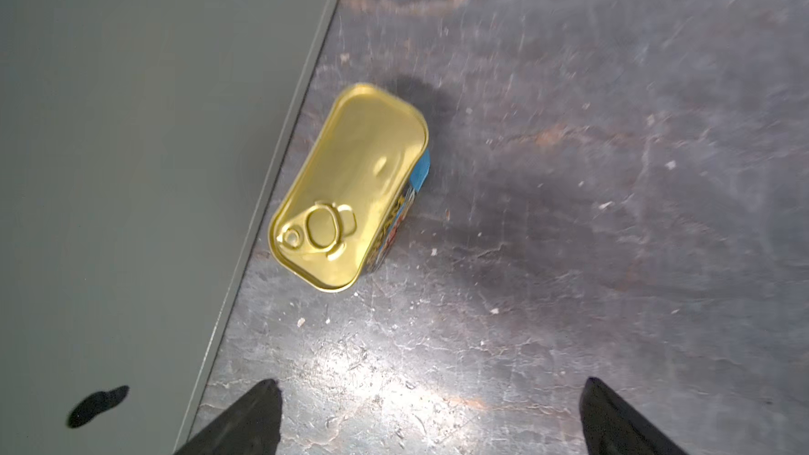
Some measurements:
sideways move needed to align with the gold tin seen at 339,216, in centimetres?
4.6 centimetres left
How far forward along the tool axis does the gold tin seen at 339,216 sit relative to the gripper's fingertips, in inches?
approximately 3.4 inches
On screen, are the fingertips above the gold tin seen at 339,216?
no
